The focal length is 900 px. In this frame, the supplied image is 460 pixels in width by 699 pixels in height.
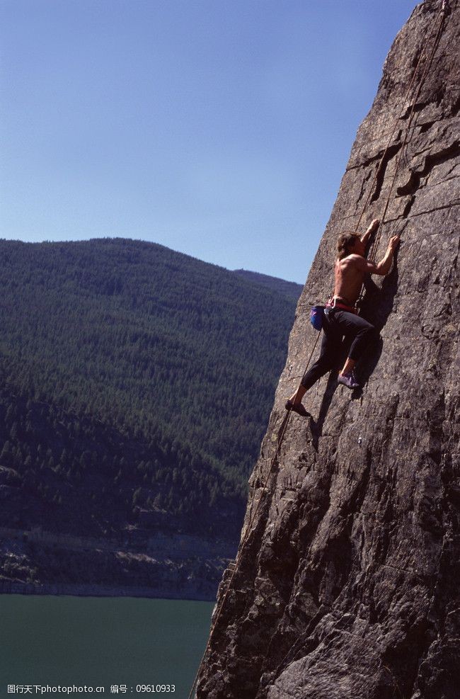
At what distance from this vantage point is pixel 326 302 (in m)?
10.6

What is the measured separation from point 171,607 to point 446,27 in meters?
66.8

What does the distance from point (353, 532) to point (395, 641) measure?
114 centimetres

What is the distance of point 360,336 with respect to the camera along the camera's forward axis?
937 centimetres

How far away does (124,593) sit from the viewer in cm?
7538

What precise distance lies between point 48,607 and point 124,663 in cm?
2291

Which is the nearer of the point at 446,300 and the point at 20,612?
the point at 446,300

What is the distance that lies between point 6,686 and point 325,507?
30.9m

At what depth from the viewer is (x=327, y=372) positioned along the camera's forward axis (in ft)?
33.2

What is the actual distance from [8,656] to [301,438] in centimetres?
3409

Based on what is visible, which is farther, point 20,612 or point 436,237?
point 20,612

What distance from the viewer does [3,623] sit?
50375mm

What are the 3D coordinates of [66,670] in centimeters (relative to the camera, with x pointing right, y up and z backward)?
(-696, -1362, -3819)

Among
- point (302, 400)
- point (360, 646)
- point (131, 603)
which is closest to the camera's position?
point (360, 646)

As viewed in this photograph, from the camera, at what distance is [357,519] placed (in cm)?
890

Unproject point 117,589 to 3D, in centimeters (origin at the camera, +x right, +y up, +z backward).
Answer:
(-946, -2024, -7581)

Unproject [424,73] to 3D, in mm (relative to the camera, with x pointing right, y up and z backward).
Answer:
(2258, 3196, -10406)

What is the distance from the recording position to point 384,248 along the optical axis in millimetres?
9938

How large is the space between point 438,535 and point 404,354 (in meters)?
1.83

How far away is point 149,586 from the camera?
7888 centimetres

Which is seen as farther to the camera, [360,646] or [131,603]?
[131,603]

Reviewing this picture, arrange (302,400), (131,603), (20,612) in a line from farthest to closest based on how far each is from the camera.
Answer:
(131,603)
(20,612)
(302,400)

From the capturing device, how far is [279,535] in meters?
9.80
